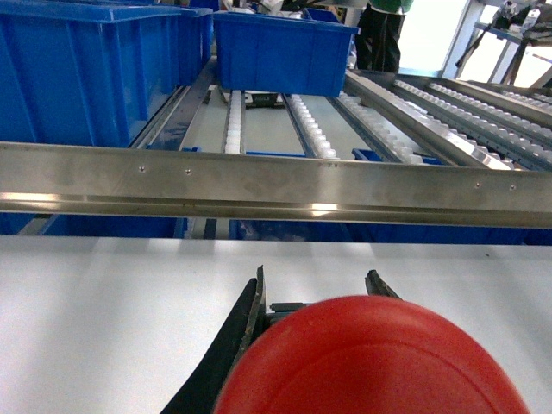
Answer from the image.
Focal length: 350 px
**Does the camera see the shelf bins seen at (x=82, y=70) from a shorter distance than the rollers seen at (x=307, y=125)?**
Yep.

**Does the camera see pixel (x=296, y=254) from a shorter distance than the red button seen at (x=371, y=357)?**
Nope.

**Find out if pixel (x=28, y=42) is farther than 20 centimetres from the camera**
Yep.

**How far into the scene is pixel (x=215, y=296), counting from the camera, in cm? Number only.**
48.0

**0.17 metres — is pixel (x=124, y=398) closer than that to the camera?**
Nope.

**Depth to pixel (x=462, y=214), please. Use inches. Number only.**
20.9

